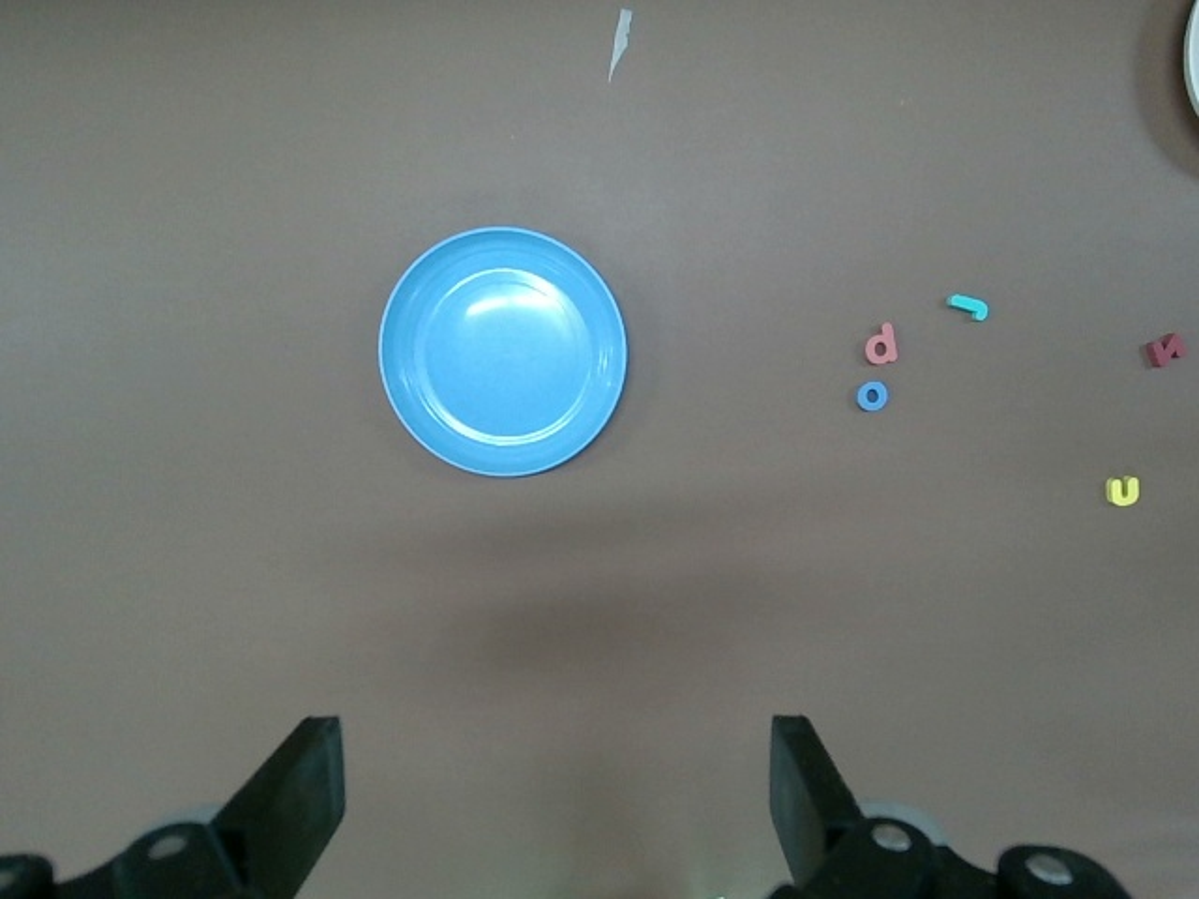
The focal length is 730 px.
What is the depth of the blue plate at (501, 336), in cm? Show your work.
Physical size ≈ 19.8 cm
Opposite edges: (503, 227), (503, 474)
Size in pixels = 474 - 227 = 247 px
Depth = focal length · physical size / size in pixels = 730 · 19.8 / 247 = 58.5 cm
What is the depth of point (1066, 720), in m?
0.656
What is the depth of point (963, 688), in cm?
65.1
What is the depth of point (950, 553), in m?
0.632
